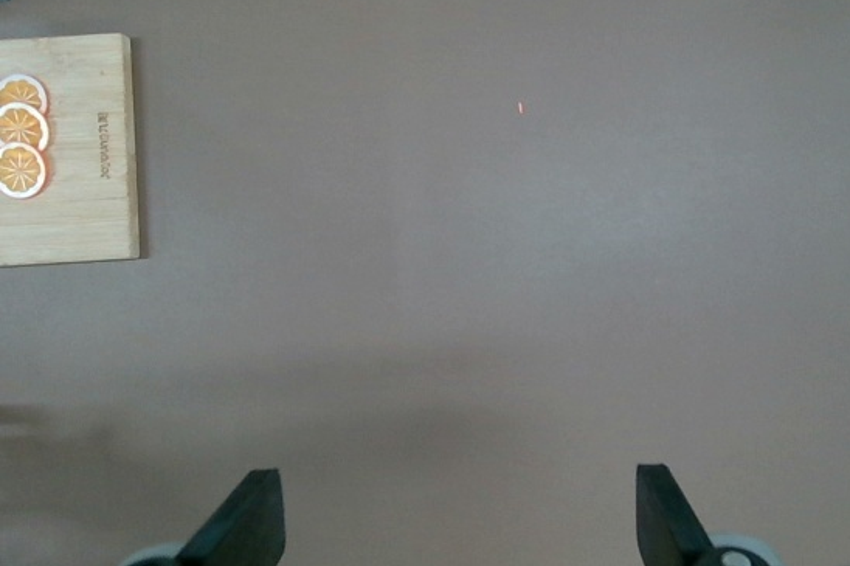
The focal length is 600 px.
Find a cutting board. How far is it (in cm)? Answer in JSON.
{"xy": [81, 217], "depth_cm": 62.6}
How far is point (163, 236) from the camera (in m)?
0.639
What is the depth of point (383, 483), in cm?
62.9
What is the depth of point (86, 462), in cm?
63.7
